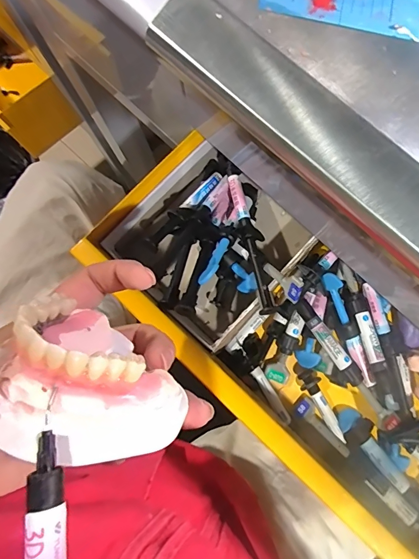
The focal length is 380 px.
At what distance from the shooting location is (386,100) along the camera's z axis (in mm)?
162

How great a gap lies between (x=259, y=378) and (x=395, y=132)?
0.22 meters

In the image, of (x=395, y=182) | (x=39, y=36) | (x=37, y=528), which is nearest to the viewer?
(x=37, y=528)

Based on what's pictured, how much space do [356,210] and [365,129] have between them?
37 mm

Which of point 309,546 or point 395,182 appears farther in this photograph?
point 309,546

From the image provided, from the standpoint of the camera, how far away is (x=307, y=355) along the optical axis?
320mm

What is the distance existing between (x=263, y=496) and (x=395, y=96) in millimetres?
358

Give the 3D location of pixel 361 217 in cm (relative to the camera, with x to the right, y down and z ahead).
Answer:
(7.2, -3.0, 16.8)

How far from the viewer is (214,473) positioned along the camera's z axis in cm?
34.5

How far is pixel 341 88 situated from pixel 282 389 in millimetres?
244

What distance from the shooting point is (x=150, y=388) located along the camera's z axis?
6.32 inches

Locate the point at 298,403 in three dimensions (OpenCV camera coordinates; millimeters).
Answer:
(78, 102, 322)

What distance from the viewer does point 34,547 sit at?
0.12 m

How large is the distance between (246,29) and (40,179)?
0.40 metres

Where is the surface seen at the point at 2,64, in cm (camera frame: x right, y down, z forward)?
(-39.5, -42.5, 77.4)

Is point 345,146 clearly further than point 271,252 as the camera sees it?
No

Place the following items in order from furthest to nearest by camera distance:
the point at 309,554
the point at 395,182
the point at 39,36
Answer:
the point at 39,36 > the point at 309,554 > the point at 395,182

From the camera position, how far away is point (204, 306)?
34.1cm

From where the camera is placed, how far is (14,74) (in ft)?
2.57

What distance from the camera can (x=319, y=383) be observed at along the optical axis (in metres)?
0.32

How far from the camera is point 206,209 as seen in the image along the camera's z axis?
314mm

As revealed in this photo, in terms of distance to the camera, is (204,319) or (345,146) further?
(204,319)

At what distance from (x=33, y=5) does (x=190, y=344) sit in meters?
0.74
